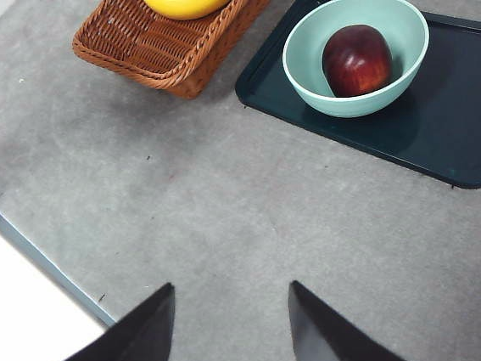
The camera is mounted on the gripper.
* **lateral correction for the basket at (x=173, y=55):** left
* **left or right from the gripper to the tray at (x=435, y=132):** right
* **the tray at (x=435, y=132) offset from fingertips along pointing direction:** 8.9 in
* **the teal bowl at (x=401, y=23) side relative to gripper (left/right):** right
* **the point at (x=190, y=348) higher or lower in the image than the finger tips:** lower
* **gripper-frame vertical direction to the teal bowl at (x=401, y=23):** up
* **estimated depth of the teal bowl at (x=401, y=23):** 13.2 in
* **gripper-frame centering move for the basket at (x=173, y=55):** left 2.8 in and up 2.8 in
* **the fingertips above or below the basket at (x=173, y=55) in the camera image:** below
